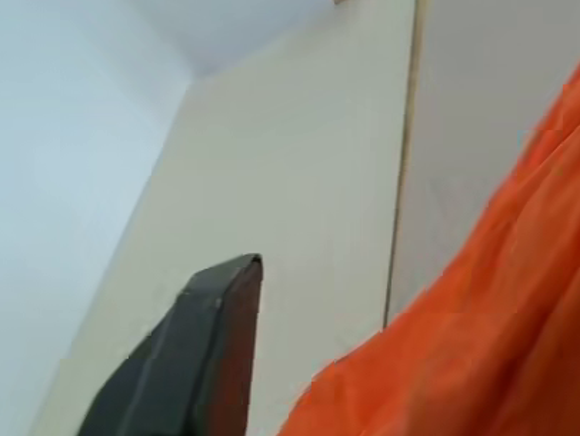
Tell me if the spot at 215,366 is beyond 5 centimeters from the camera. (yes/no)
yes
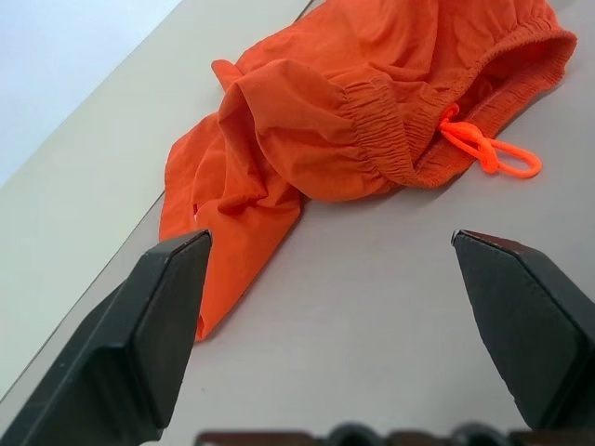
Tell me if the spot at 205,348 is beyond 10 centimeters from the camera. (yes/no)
yes
